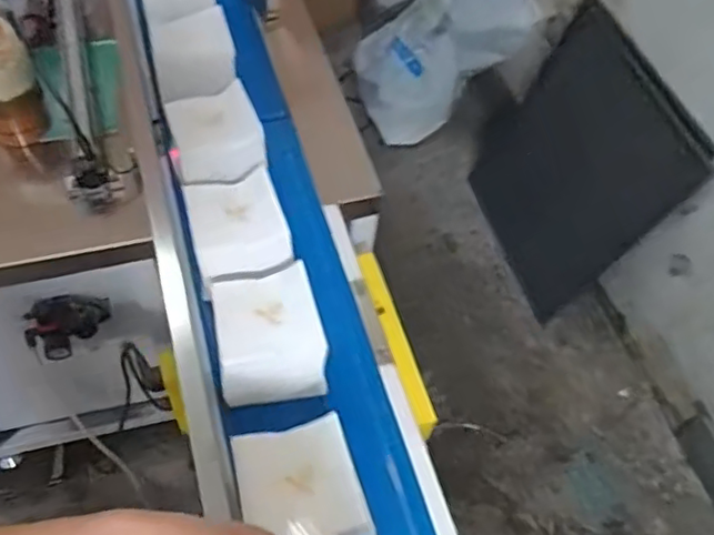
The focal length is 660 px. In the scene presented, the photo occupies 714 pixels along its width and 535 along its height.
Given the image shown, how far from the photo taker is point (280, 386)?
73.2 centimetres

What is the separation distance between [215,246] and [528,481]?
41.22 inches

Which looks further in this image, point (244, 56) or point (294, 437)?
point (244, 56)

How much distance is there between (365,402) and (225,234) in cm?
26.8

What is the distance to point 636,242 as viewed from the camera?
157.3 cm

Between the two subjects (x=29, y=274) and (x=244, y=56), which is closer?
(x=29, y=274)

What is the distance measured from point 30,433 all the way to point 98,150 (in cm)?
75.5

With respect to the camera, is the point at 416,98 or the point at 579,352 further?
the point at 416,98

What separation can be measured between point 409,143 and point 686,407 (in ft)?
3.658

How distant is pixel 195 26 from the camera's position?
102.7cm

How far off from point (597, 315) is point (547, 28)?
2.506 ft

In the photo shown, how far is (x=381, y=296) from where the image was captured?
0.938 meters

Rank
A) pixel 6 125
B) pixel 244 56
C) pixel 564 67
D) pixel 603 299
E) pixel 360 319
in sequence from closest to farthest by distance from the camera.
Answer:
pixel 360 319 < pixel 6 125 < pixel 244 56 < pixel 603 299 < pixel 564 67

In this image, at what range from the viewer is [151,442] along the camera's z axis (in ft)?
4.600

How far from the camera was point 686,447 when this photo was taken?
1.570 m

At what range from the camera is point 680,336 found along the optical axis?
1.564 metres

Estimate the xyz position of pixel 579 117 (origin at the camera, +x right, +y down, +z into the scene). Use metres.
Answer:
(0.546, -0.368, 1.820)

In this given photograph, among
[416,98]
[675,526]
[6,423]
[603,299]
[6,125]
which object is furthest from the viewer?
[416,98]

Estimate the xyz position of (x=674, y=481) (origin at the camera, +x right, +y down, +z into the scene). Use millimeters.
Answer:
(699, 490, 1541)

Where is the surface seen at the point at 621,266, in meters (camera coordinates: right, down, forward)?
(0.592, 0.012, 1.617)

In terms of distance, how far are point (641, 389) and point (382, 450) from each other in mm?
1089

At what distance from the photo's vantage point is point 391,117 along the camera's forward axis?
2.186m

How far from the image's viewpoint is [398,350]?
0.869 metres
